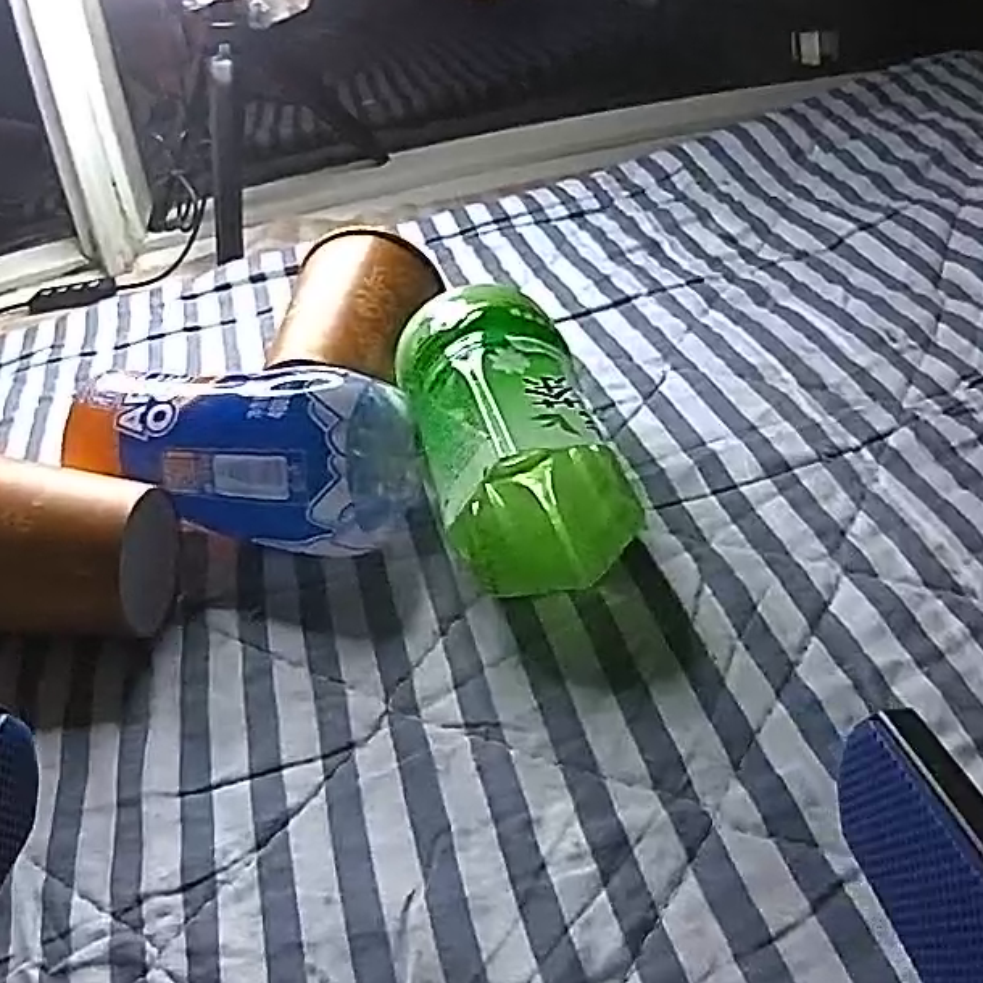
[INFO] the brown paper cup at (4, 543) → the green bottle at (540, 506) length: 17.9 centimeters
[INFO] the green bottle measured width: 5.5 centimeters
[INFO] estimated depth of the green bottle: 30.2 centimeters
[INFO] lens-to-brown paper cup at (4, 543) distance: 31.4 centimeters
